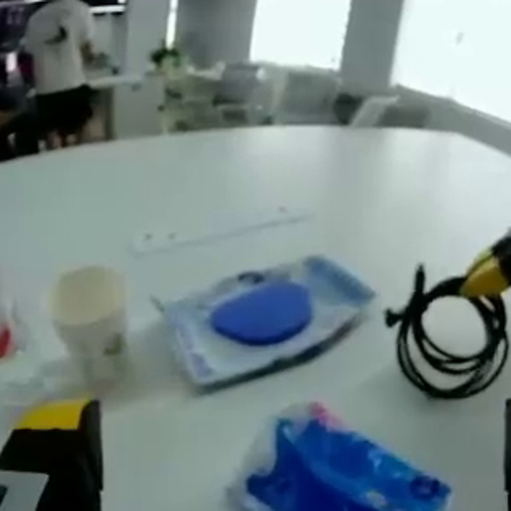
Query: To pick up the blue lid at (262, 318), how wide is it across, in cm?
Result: 10.0 cm
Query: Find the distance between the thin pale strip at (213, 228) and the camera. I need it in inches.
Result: 19.3 in
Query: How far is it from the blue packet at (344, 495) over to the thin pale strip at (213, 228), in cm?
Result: 39.8 cm
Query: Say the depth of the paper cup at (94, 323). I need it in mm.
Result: 208 mm
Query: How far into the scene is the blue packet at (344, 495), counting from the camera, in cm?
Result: 17.2 cm
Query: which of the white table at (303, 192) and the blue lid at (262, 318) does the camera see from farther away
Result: the white table
